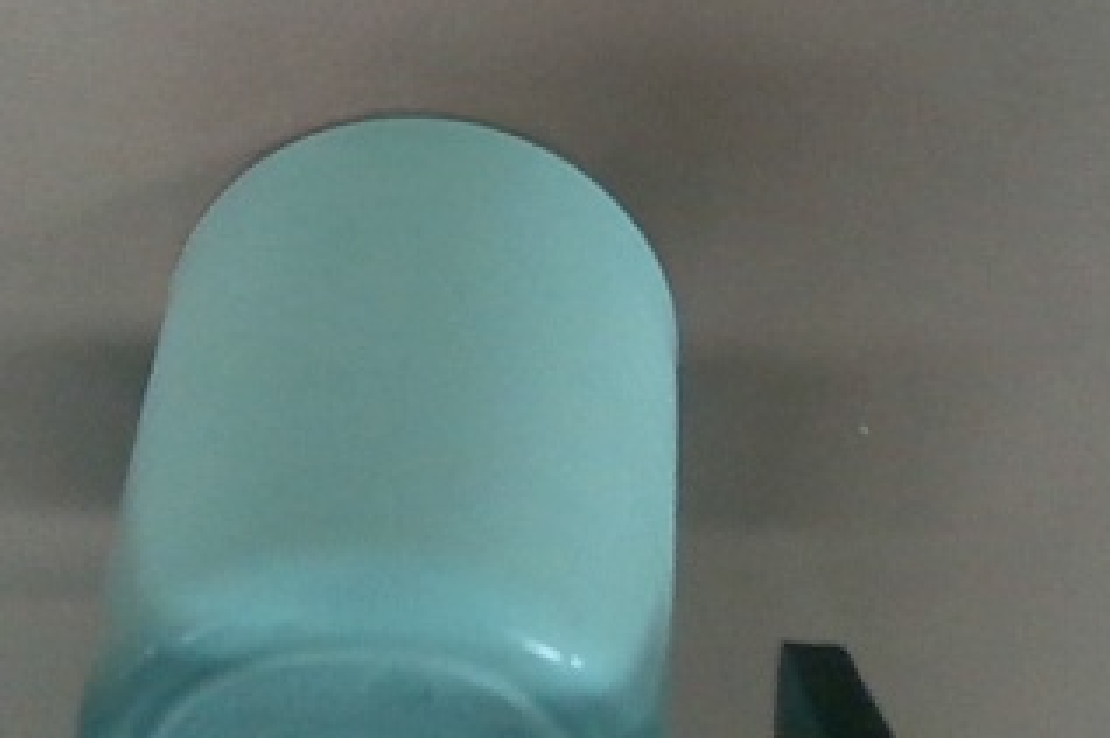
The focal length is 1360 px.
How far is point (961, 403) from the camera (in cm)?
19.9
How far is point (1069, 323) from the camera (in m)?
0.193
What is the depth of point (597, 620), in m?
0.124
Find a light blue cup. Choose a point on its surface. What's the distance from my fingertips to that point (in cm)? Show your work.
Where the fingertips would meet: at (395, 676), depth ≈ 16.4 cm
Light blue cup: at (372, 722), depth ≈ 12.0 cm
Forward = object depth − fingertip depth = 12.0 − 16.4 = -4.4 cm
Right of the fingertips ≈ 0.1 cm
Down from the fingertips ≈ -1.2 cm
Straight-line distance = √(forward² + right² + down²) = √((-4.4)² + 0.1² + (-1.2)²) = 4.6 cm
